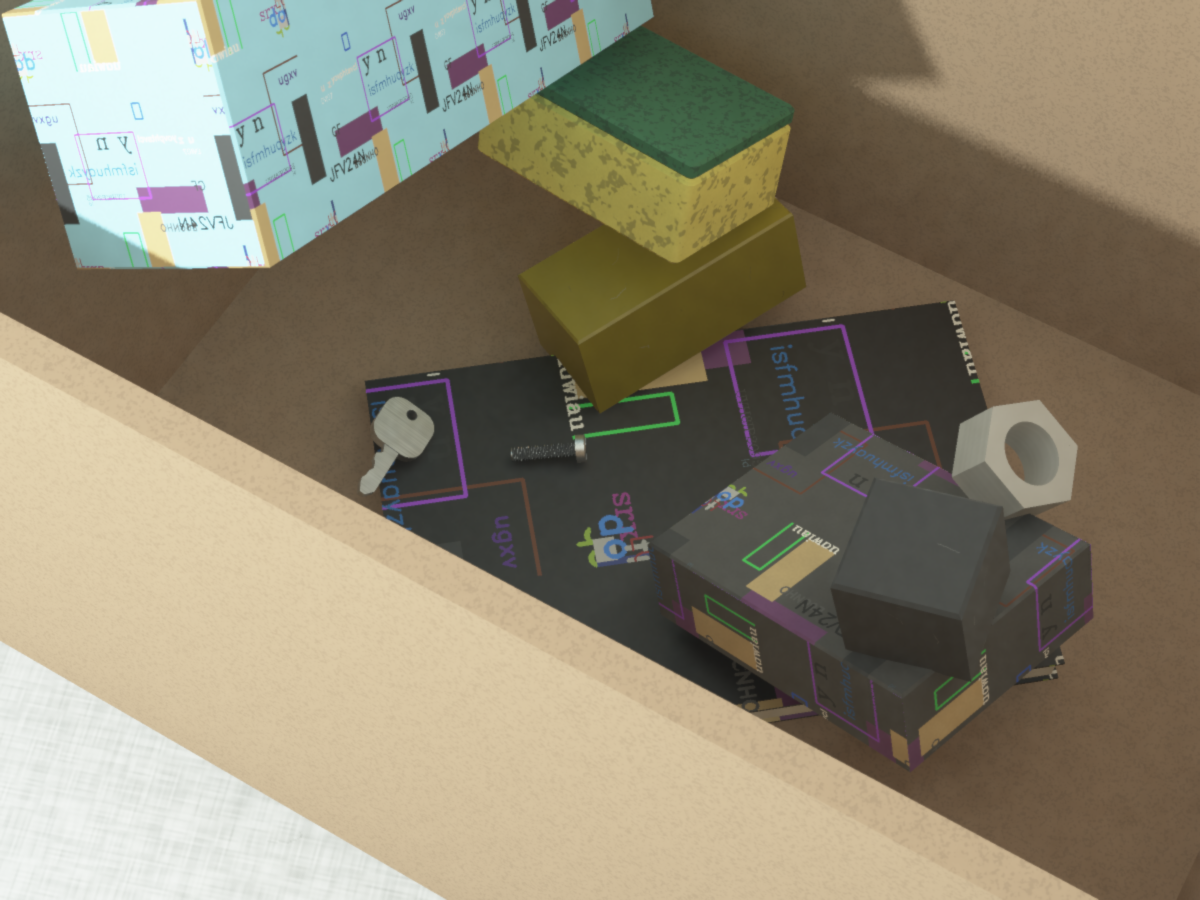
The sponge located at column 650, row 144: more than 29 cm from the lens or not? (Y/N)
Y
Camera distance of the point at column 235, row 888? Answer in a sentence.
Relative to the camera, the point at column 235, row 888 sits at a depth of 69.0 cm.
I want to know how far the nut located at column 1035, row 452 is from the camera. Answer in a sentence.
The nut located at column 1035, row 452 lies at roughly 68.1 cm from the camera.
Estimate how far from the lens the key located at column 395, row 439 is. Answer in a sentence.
The range from the camera to the key located at column 395, row 439 is 74.5 cm.
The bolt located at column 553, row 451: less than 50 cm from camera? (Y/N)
N
